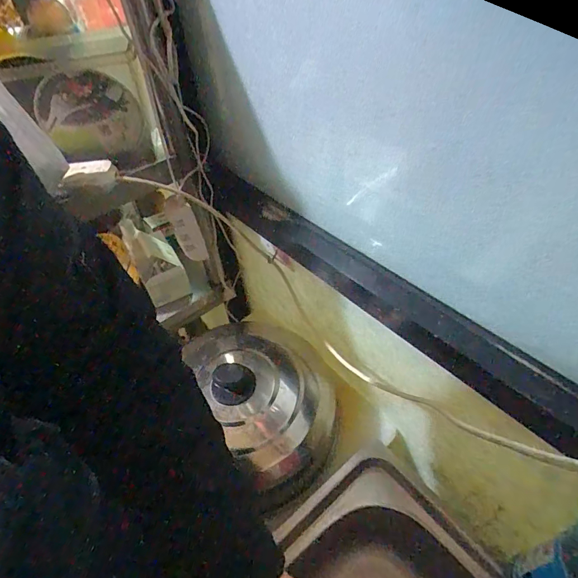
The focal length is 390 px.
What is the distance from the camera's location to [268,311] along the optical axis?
0.90 meters

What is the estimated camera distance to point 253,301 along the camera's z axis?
2.977 feet

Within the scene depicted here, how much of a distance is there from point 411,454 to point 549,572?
29.8 cm

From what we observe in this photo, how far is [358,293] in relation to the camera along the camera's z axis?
18.83 inches

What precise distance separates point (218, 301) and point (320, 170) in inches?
16.55

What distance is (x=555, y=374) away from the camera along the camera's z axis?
360mm

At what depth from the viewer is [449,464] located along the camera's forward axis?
0.62 metres

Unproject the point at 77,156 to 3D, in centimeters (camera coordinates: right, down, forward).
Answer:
(-30.5, -19.1, 55.9)

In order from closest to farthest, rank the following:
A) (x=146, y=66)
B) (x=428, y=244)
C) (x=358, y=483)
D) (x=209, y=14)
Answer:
(x=428, y=244)
(x=209, y=14)
(x=146, y=66)
(x=358, y=483)

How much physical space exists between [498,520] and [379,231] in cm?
48.6

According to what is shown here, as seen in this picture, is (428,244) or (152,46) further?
(152,46)

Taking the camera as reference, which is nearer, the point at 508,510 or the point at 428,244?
the point at 428,244

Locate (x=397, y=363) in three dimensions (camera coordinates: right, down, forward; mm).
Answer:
(160, 109, 573)

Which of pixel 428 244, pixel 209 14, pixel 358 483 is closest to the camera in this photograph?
pixel 428 244

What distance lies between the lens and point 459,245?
0.39 m

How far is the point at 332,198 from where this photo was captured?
1.648 feet

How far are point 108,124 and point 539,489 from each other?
761mm

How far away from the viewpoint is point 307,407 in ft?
2.20

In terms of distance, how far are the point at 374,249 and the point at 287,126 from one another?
212 millimetres

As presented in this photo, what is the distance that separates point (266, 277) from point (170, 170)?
260 mm

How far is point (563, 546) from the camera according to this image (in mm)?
375

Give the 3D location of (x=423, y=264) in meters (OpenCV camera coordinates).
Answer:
(0.149, -0.028, 0.431)

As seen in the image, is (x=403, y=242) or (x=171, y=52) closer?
(x=403, y=242)
